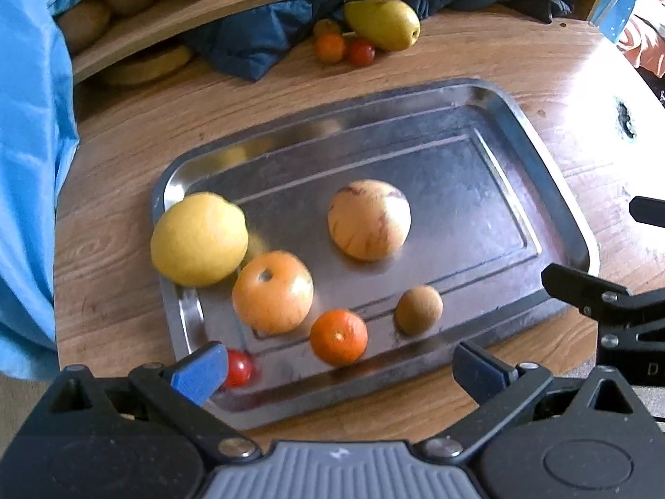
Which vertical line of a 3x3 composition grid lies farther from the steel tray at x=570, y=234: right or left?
left
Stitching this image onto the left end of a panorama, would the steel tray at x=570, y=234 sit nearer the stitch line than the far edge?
yes
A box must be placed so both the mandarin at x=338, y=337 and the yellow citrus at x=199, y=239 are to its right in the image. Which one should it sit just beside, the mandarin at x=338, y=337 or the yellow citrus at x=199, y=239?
the yellow citrus
